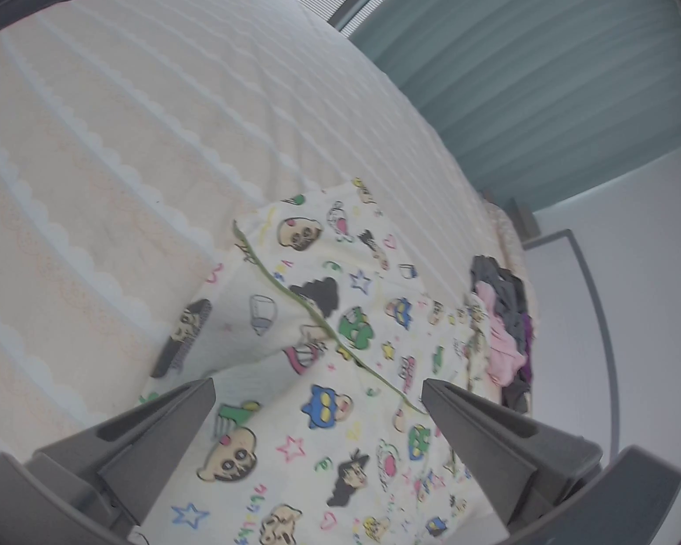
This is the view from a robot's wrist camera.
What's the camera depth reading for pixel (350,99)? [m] 0.468 meters
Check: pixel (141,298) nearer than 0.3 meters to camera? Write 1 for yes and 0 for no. 1
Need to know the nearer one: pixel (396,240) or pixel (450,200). Pixel (396,240)
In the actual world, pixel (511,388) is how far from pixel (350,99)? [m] 0.885 meters
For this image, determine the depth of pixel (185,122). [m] 0.183 meters
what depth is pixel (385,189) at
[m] 0.411 meters
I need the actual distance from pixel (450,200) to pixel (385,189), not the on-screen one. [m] 0.417 meters
